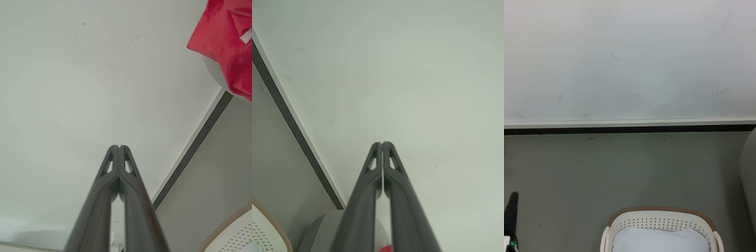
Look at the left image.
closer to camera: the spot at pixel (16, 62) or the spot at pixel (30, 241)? the spot at pixel (16, 62)
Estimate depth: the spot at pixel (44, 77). 58.2 centimeters
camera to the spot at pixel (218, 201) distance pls 58.9 centimeters
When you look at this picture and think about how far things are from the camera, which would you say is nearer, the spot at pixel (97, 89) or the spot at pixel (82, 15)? the spot at pixel (82, 15)
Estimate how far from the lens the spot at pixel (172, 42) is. 56.9 centimeters
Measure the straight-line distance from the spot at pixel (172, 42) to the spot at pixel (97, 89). 29.0 centimeters
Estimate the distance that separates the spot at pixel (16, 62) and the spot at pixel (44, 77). 9.3 centimeters
